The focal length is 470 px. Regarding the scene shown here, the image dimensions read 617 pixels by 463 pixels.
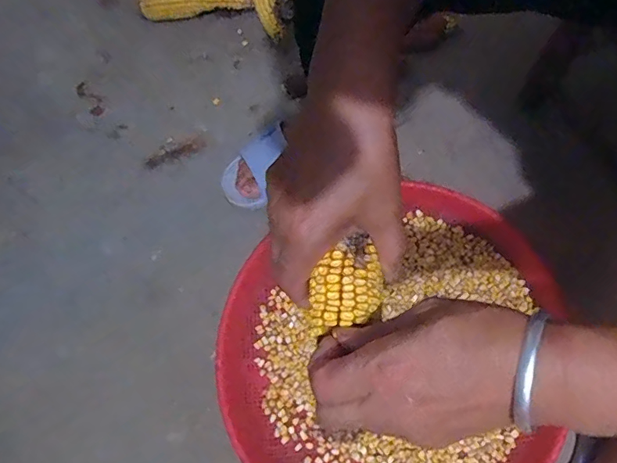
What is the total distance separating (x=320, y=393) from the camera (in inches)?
10.12

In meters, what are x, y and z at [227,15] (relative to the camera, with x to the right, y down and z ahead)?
(-0.142, -0.399, 0.885)

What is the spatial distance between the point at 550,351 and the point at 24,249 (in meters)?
0.770

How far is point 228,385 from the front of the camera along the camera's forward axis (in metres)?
0.633

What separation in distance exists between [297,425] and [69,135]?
1.928 feet

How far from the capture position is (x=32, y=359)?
2.346 feet

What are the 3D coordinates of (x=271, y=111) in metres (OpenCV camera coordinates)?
(-0.059, -0.210, 0.830)

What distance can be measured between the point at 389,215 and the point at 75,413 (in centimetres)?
61.3

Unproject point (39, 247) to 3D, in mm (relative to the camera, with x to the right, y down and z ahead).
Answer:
(-393, 23, 761)

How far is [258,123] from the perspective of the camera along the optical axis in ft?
2.724

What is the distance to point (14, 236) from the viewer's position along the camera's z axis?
30.50 inches

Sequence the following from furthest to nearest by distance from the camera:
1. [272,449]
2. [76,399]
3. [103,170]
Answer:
1. [103,170]
2. [76,399]
3. [272,449]

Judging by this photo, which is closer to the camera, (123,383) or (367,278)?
(367,278)

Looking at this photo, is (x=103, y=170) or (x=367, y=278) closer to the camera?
(x=367, y=278)

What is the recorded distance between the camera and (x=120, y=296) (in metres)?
0.743

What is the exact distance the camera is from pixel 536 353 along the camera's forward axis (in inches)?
8.52

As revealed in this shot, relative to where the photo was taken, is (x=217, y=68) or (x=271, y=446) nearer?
(x=271, y=446)

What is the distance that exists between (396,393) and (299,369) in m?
0.448

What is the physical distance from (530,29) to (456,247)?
0.358 m

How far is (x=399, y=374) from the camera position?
233mm

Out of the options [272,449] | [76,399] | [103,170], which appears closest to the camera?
[272,449]

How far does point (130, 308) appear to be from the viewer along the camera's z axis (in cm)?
73.9

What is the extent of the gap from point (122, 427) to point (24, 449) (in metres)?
0.120
